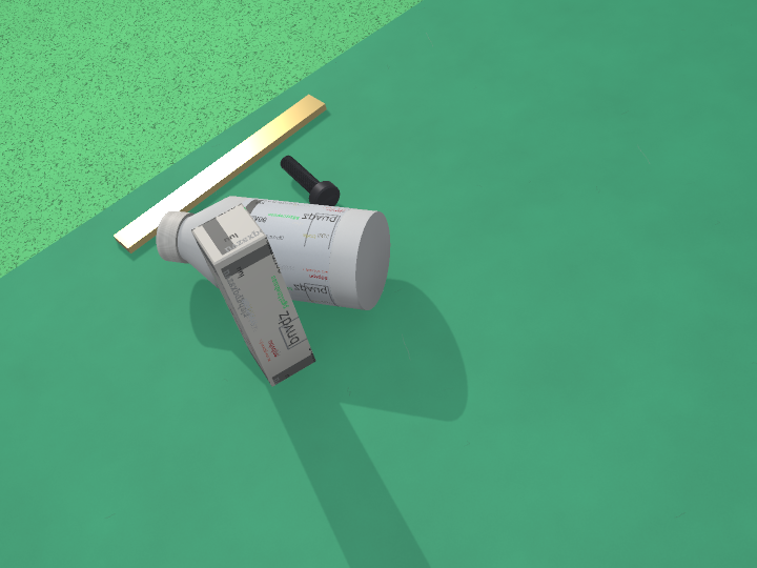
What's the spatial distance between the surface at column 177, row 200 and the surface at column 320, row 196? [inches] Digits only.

4.0

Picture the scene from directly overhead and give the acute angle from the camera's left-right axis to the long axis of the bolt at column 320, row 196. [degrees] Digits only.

54

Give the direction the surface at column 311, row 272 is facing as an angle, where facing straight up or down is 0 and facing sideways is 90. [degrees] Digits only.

61

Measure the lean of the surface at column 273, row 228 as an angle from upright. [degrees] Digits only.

75

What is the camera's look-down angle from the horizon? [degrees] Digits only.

49

